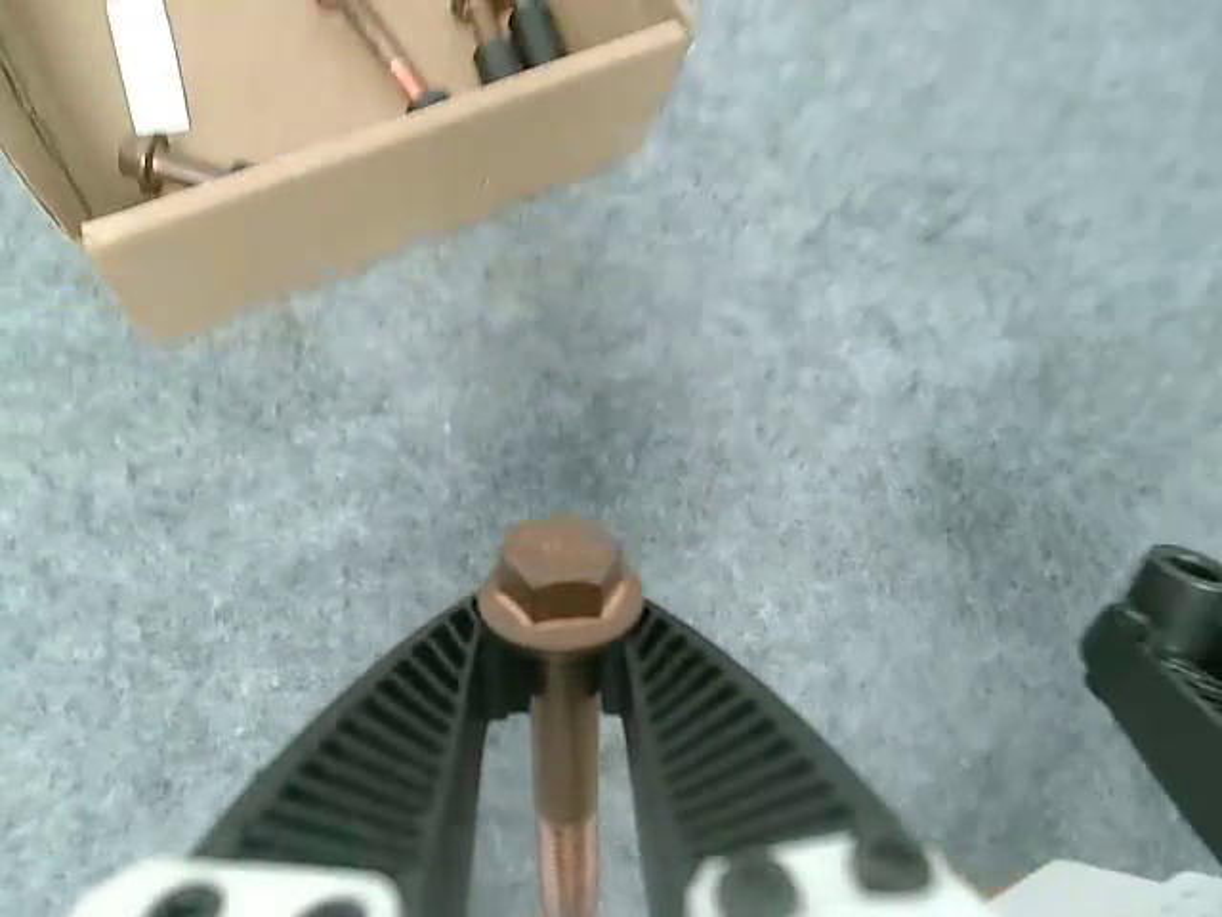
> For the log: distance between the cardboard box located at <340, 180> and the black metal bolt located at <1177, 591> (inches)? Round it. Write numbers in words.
nine inches
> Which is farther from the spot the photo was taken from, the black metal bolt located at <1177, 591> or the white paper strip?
the white paper strip
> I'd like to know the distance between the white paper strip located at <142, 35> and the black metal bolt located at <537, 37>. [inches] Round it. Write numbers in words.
five inches
